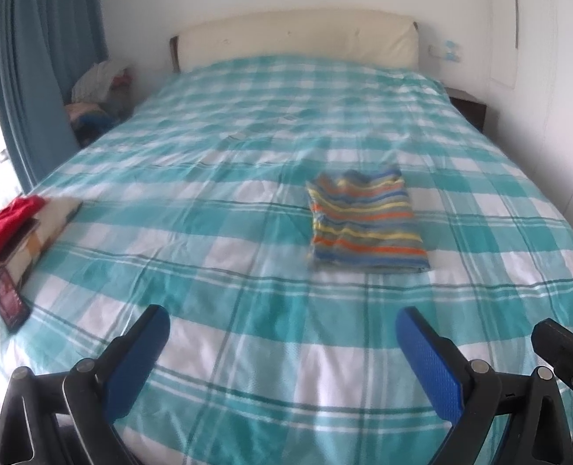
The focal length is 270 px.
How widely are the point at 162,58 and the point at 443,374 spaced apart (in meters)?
2.261

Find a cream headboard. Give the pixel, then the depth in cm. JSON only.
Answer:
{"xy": [297, 38], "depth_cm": 129.8}

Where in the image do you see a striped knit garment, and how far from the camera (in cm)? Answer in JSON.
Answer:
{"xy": [366, 223], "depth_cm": 42.6}

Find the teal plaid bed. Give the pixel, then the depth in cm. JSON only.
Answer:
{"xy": [239, 290], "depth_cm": 35.6}

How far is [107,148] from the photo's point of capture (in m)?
0.897

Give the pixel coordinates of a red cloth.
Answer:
[5,225]

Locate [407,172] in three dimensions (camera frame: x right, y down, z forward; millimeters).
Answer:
(264, -130, 538)

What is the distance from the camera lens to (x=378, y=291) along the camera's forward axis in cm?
33.5

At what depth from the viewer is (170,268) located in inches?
15.34

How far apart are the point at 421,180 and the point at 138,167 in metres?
0.740

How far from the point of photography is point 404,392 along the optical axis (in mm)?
231

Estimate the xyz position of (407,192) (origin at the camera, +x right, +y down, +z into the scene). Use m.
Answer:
(0.234, -0.076, 0.482)

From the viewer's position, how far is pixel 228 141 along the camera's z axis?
75.1cm

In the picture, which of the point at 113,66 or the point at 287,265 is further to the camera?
the point at 113,66

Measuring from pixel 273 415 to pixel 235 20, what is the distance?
189.1cm

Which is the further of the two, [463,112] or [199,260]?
[463,112]

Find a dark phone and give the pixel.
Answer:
[8,299]

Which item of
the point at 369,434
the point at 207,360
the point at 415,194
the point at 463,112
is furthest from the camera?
the point at 463,112

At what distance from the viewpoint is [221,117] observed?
38.72 inches

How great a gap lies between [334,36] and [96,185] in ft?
4.791

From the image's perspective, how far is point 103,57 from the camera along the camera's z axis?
1535mm

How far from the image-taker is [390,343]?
10.90 inches
